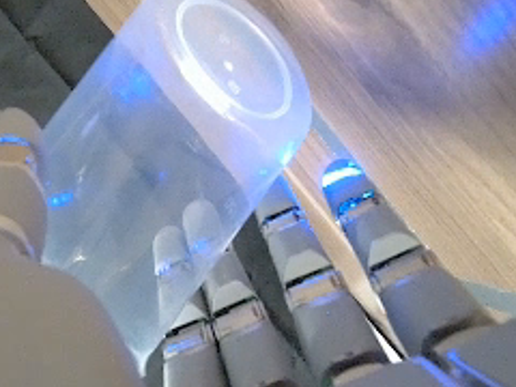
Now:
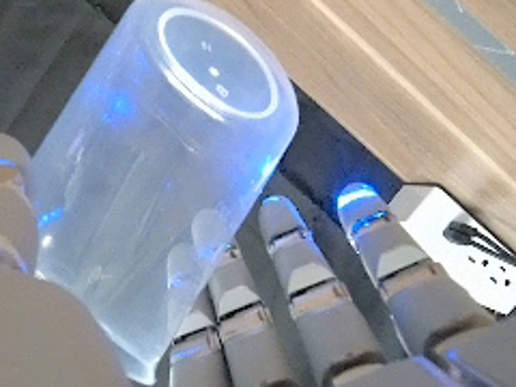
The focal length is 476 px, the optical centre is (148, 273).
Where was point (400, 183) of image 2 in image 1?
hidden
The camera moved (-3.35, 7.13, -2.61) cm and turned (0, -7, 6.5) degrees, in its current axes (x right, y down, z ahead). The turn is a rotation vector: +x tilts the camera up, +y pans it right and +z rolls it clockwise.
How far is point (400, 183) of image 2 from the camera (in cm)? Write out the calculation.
In image 1: hidden, so can't triangulate
Depth ≈ 57.0 cm
